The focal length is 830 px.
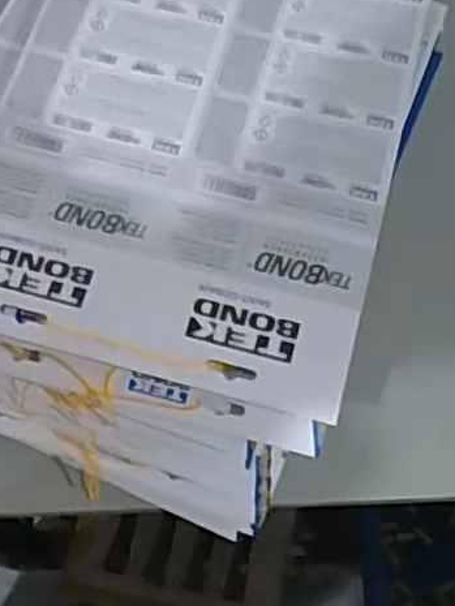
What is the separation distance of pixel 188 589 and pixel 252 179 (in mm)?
504

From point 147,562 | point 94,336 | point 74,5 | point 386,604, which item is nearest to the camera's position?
point 94,336

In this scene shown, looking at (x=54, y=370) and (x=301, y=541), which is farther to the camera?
(x=301, y=541)

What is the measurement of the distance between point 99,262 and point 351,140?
0.162 m

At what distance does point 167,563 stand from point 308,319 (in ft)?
1.457

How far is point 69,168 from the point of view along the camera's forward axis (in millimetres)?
484

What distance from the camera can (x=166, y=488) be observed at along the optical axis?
521 millimetres

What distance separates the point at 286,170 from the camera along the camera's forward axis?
481 millimetres

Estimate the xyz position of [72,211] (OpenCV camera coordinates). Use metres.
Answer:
(-0.089, -0.053, 0.475)

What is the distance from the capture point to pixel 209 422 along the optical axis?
46.3 cm

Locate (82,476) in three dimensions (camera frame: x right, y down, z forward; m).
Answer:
(-0.095, 0.114, 0.548)

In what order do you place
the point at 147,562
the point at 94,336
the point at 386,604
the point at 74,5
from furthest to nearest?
1. the point at 386,604
2. the point at 147,562
3. the point at 74,5
4. the point at 94,336

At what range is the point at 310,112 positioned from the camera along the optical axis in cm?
49.4

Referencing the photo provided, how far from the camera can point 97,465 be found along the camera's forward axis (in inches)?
20.78

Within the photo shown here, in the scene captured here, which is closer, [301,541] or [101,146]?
[101,146]

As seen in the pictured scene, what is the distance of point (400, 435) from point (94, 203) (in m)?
0.258

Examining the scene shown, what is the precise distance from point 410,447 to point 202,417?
0.171m

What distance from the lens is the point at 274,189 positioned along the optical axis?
47.8cm

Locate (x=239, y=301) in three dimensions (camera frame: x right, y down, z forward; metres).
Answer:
(0.006, -0.001, 0.457)

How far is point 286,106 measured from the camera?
19.52 inches

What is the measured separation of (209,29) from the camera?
1.685ft

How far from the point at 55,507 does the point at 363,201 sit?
278 mm

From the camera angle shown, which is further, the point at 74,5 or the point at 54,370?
the point at 74,5
